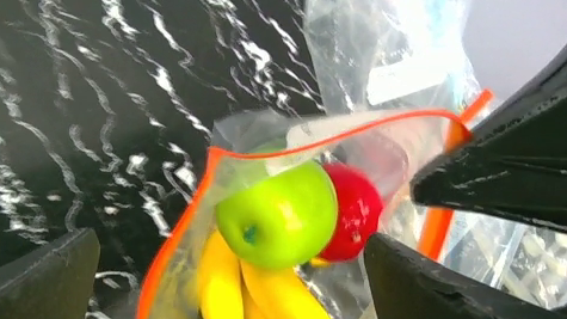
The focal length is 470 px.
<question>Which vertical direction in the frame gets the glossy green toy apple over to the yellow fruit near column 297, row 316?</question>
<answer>down</answer>
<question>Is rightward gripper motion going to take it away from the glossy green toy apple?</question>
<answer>no</answer>
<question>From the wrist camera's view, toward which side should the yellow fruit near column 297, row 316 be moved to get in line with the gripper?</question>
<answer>left</answer>
